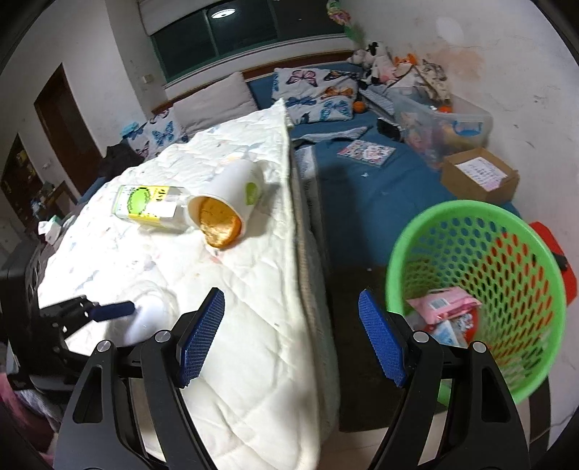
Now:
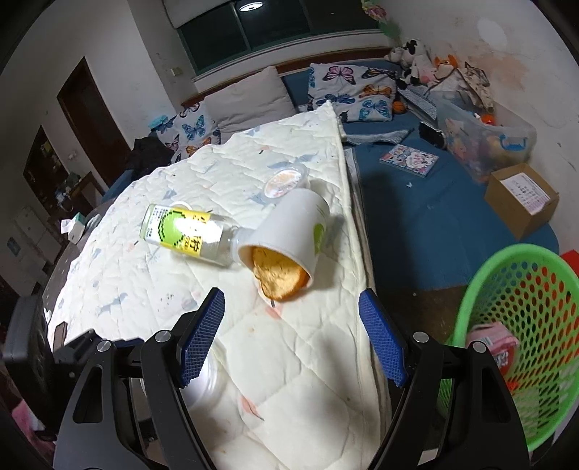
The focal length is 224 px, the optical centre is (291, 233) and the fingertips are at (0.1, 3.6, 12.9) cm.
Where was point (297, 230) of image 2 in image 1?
[231, 184]
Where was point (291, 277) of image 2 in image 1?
[229, 226]
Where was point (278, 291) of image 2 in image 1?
[219, 239]
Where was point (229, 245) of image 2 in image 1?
[183, 210]
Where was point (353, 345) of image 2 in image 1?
[279, 277]
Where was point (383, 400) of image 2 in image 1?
[314, 329]
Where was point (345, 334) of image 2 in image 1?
[273, 269]
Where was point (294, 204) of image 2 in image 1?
[231, 169]
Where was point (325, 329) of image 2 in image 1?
[257, 267]
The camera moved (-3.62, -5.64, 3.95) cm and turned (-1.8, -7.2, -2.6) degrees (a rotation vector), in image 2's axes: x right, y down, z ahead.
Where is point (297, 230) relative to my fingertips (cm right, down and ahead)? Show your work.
Match in image 1: (231, 184)
Lens distortion: small
Corrected for the turn = (231, 184) rotated by (1.8, 7.2, 2.6) degrees = (262, 176)
Parallax in y = 176 - 230 = -54 px
Pixels from centre = 176 - 233 = -57 px
Depth = (focal length * move down - pixels from centre * move ahead) / parallax = (224 * (-5.64) - (-57) * 3.95) / (-54) = (-1263.36 - (-225.15)) / (-54) = -1038.21 / (-54) = 19.2 cm
Right of the camera = (x - centre x) * depth / focal length = (297 - 291) * 19.2 / 224 = 0.5 cm
Down from the camera = (y - centre y) * depth / focal length = (230 - 233) * 19.2 / 224 = -0.3 cm
From the fingertips = (right, down, depth) - fingertips = (0.5, -0.3, 19.2) - (0.1, 3.6, 12.9) = (0.4, -3.9, 6.3) cm
Between the fingers? no
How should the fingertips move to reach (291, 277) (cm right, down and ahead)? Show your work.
Match in image 1: (229, 226)
Lens distortion: small
Corrected for the turn = (229, 226) rotated by (1.8, 7.2, 2.6) degrees = (259, 217)
Parallax in y = 217 - 277 = -60 px
Pixels from centre = 217 - 233 = -16 px
Depth = (focal length * move down - pixels from centre * move ahead) / parallax = (224 * (-5.64) - (-16) * 3.95) / (-60) = (-1263.36 - (-63.2)) / (-60) = -1200.16 / (-60) = 20.0 cm
Right of the camera = (x - centre x) * depth / focal length = (291 - 291) * 20.0 / 224 = 0.0 cm
Down from the camera = (y - centre y) * depth / focal length = (277 - 233) * 20.0 / 224 = 3.9 cm
From the fingertips = (right, down, depth) - fingertips = (0.0, 3.9, 20.0) - (0.1, 3.6, 12.9) = (-0.1, 0.3, 7.1) cm
Between the fingers? no
